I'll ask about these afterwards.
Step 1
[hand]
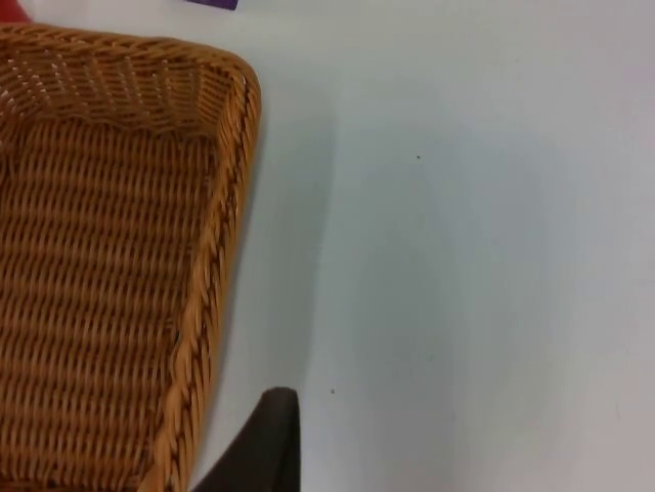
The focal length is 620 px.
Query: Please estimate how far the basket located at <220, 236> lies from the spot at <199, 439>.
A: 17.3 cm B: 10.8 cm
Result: B
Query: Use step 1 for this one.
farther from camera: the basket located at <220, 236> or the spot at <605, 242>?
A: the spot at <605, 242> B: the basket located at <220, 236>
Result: A
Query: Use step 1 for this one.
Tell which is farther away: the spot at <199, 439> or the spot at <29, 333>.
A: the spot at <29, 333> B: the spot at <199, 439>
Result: A
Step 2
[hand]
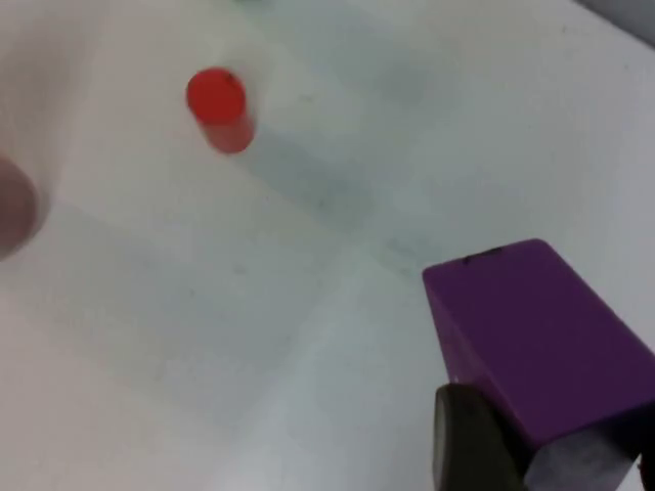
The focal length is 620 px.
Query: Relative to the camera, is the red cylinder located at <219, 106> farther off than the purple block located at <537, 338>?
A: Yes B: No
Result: A
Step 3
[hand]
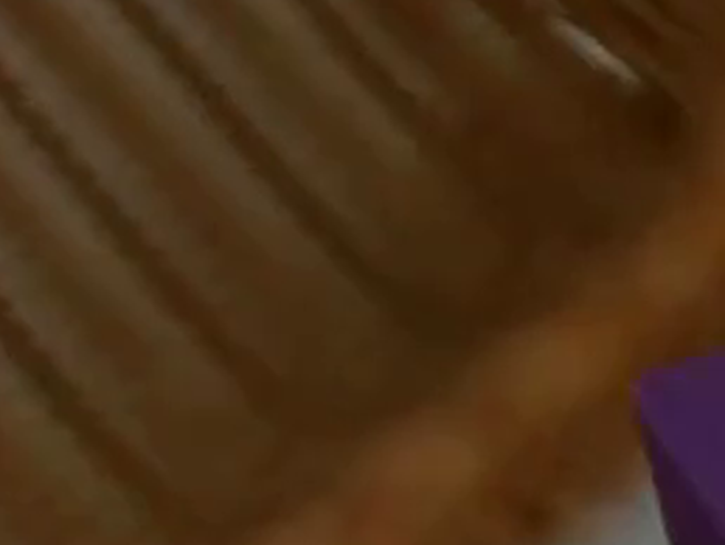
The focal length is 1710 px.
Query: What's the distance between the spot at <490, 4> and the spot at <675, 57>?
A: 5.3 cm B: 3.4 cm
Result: A
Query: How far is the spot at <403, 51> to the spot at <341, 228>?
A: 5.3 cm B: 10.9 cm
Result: A
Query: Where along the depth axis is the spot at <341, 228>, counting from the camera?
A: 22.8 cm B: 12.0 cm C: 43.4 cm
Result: C
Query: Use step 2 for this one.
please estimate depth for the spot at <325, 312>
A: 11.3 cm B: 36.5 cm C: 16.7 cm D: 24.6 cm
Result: B
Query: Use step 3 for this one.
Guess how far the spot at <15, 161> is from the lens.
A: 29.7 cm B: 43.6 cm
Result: B
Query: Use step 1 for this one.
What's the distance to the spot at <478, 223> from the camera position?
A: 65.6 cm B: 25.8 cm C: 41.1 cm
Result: C
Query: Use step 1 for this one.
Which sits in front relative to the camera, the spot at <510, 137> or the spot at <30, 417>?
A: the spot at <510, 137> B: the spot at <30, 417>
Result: B
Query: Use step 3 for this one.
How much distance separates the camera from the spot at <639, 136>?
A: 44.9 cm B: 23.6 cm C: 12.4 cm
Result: A
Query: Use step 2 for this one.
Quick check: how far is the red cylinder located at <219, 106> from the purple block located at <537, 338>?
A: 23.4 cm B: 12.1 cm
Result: A
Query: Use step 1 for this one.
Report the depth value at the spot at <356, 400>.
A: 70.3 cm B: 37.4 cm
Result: B
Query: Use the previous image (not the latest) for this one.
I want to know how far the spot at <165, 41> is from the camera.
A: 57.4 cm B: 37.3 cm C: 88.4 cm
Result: B
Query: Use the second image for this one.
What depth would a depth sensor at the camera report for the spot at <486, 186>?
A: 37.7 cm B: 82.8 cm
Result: A
